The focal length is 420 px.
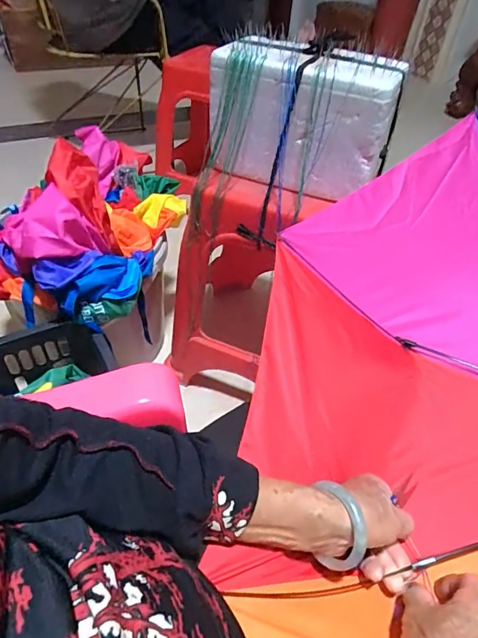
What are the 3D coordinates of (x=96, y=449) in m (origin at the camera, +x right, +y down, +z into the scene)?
(-0.103, 0.094, 0.307)

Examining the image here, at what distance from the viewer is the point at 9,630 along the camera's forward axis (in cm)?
20.6

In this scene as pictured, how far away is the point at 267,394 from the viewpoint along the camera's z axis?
43.2 cm

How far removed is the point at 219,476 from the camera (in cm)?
33.3

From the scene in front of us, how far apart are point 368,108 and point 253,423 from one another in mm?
464

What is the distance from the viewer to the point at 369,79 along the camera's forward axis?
0.583 m

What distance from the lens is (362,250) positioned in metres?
0.550

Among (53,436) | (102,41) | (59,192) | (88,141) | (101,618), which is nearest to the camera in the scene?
(101,618)

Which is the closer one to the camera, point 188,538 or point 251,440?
point 188,538

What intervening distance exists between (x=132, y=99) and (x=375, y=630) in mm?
1920

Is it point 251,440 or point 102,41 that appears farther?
point 102,41

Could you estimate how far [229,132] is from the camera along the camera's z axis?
2.225 ft

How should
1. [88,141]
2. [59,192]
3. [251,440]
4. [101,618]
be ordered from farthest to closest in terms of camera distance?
1. [88,141]
2. [59,192]
3. [251,440]
4. [101,618]

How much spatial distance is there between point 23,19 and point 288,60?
2360 mm

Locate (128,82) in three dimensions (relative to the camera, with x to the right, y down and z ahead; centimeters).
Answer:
(-44.5, -95.4, 171.0)

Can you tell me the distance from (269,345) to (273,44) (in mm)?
467

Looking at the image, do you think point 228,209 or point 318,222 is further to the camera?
point 228,209

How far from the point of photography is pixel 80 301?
2.244ft

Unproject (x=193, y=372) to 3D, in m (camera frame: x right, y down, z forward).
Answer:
(-0.104, 0.120, 0.958)

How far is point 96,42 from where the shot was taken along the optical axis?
1.547 metres

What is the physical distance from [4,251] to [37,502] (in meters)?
0.562

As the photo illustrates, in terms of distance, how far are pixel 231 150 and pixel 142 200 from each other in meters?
0.251

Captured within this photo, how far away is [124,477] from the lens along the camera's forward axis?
0.308 metres
